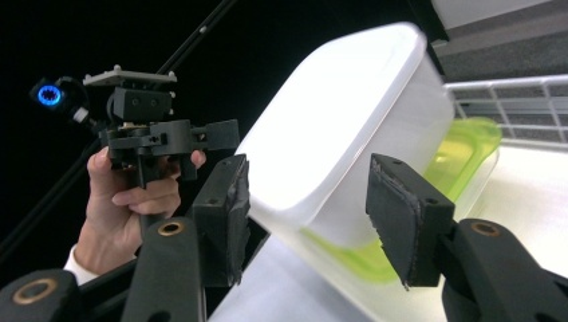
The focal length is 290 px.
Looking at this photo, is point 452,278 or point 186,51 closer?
point 452,278

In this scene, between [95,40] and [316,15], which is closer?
[95,40]

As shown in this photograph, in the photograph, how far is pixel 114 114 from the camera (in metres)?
0.289

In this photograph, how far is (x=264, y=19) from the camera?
1.175 m

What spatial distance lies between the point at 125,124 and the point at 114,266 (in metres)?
0.159

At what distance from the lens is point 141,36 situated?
3.307 ft

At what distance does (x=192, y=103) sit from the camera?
44.02 inches

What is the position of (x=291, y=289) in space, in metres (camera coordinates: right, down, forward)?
(0.014, 0.228, 0.516)

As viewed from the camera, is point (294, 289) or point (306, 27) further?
point (306, 27)

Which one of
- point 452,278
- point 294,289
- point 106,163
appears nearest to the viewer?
point 452,278

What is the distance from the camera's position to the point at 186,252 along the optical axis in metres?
0.060

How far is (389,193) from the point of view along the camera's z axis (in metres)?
0.091

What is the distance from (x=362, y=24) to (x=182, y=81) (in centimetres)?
82.0

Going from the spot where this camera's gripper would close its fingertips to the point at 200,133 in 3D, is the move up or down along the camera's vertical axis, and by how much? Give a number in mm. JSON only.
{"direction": "up", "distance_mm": 30}

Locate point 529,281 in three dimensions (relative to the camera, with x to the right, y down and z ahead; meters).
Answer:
(0.045, 0.022, 0.052)

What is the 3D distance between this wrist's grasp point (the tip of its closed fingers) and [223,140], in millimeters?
157

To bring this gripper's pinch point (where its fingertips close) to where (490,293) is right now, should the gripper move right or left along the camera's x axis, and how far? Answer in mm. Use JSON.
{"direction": "right", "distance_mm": 28}

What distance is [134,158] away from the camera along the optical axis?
0.874 feet

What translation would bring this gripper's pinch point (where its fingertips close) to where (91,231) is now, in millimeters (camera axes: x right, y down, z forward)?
(-210, 68, 191)

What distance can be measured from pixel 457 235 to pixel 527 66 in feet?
5.495

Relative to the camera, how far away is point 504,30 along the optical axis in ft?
4.803

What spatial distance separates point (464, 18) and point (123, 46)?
1682 millimetres

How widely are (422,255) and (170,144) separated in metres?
0.205

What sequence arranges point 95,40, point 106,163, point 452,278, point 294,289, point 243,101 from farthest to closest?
1. point 243,101
2. point 95,40
3. point 294,289
4. point 106,163
5. point 452,278

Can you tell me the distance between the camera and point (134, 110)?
28.5 cm

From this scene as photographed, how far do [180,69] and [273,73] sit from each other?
379 millimetres

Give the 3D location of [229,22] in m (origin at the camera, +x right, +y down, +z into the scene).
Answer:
(-0.207, -0.533, 1.118)
